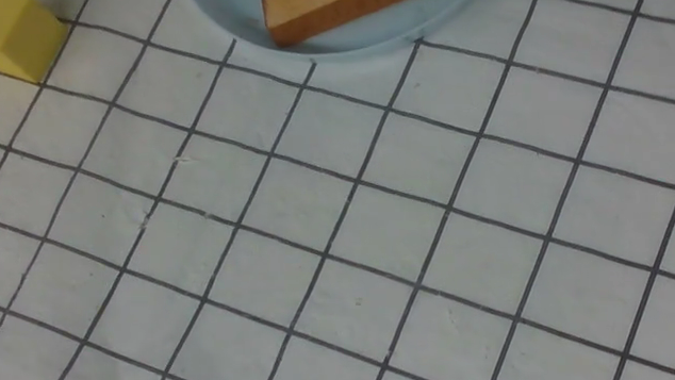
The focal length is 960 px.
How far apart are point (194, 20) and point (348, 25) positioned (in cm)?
9.6

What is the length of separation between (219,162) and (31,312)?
124 millimetres

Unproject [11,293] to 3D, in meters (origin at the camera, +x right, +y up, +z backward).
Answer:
(-0.171, -0.054, -0.511)

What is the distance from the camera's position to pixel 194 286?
48.1 centimetres

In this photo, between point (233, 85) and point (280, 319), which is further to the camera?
point (233, 85)

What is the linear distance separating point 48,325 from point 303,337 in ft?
0.456

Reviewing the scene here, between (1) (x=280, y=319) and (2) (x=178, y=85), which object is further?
(2) (x=178, y=85)

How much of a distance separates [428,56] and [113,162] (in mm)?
178

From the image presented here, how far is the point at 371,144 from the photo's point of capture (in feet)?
1.598

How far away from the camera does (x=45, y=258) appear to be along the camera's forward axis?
515 millimetres

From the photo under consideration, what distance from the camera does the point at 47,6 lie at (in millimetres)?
594

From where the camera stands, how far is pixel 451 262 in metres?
0.447

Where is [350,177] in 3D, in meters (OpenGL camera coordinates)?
(0.007, 0.006, -0.482)

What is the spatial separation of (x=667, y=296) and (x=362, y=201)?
0.150m

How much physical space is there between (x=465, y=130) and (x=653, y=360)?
0.473ft

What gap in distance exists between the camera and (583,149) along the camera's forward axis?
17.83 inches

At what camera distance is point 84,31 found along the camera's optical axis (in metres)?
0.576

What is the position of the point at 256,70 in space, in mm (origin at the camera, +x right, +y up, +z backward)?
(-43, 63, -528)

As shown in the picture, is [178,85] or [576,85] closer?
[576,85]

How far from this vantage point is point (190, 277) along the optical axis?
0.484 m

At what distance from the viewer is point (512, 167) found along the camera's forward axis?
45.9 cm
